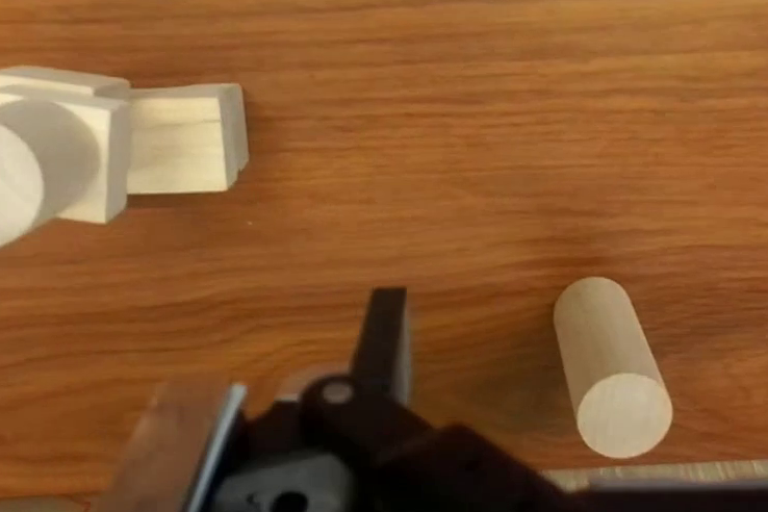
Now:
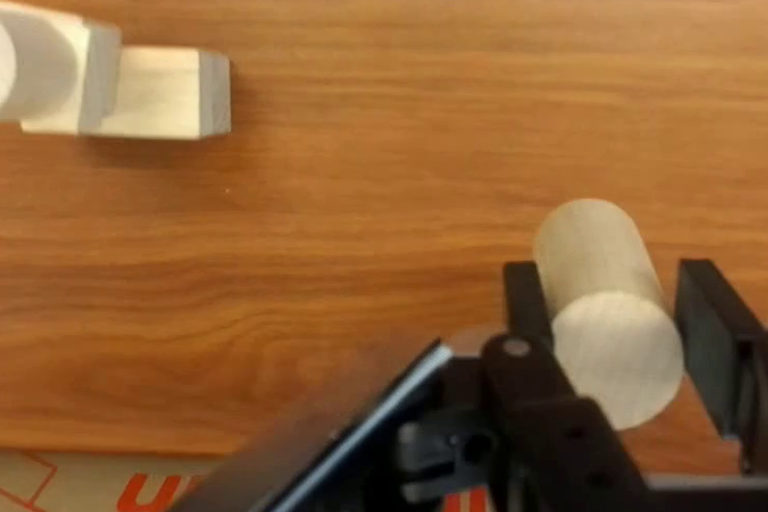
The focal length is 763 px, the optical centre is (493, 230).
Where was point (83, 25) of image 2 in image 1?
[98, 102]
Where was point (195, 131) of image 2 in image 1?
[222, 185]
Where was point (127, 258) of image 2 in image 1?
[148, 301]
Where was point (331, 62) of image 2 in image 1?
[353, 82]
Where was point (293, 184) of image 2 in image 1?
[321, 213]
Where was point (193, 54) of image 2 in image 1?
[211, 102]
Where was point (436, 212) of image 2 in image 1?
[475, 232]
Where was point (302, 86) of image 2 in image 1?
[323, 109]
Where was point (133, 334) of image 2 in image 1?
[163, 376]
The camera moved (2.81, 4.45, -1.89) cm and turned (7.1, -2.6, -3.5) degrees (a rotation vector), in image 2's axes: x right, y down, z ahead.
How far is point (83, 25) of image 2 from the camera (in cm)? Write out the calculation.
In image 1: (98, 102)
Lens distortion: small
Without the rotation = (98, 102) rotated by (-7.1, 2.6, 3.5) degrees = (152, 178)
Disparity in y = 178 − 25 = 153 px
Pixels from centre = 178 − 230 = -52 px
Depth = (focal length × move down − pixels from centre × move ahead) ÷ disparity = (763 × 4.45 − (-52) × (-1.89)) ÷ 153 = (3395.35 − 98.28) ÷ 153 = 3297.07 ÷ 153 = 21.5 cm
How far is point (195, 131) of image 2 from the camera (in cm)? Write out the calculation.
In image 1: (222, 185)
Lens distortion: small
Without the rotation = (222, 185) rotated by (-7.1, 2.6, 3.5) degrees = (261, 264)
Disparity in y = 264 − 131 = 133 px
Pixels from centre = 264 − 230 = 34 px
Depth = (focal length × move down − pixels from centre × move ahead) ÷ disparity = (763 × 4.45 − 34 × (-1.89)) ÷ 133 = (3395.35 − (-64.26)) ÷ 133 = 3459.61 ÷ 133 = 26.0 cm
